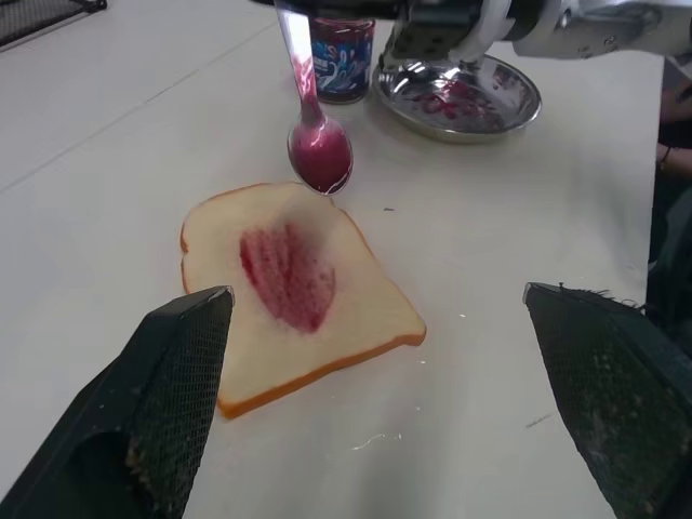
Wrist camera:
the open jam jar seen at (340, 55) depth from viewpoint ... 0.336 metres
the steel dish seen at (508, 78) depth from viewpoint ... 0.377 metres
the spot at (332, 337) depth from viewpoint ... 0.212 metres
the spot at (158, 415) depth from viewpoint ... 0.063 metres
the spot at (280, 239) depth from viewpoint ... 0.248 metres
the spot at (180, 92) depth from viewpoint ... 0.374 metres
